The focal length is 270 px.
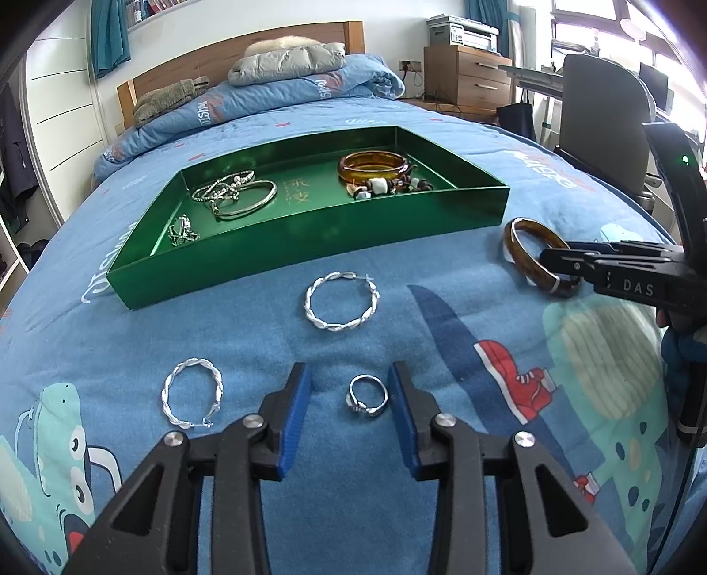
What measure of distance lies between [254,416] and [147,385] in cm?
9.4

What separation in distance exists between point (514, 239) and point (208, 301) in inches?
8.05

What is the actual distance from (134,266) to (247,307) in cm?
8.4

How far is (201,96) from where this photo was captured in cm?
85.4

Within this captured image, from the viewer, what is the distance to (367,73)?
37.36 inches

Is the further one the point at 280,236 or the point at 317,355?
the point at 280,236

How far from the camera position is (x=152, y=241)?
0.196m

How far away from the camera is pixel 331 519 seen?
0.078 m

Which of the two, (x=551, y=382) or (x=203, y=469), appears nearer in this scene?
(x=203, y=469)

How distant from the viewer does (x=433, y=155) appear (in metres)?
0.253

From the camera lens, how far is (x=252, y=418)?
0.075 meters

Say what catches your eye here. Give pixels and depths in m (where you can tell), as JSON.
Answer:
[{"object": "green tray", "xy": [309, 230], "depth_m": 0.155}, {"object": "window", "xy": [636, 49]}]

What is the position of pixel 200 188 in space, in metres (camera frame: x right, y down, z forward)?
(-0.190, -0.140, 0.288)

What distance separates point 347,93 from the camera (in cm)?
100.3

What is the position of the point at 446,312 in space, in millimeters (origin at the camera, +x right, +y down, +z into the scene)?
(50, 8, 134)

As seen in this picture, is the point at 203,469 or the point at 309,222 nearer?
the point at 203,469

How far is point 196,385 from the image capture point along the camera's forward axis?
117 mm

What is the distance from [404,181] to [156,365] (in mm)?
240
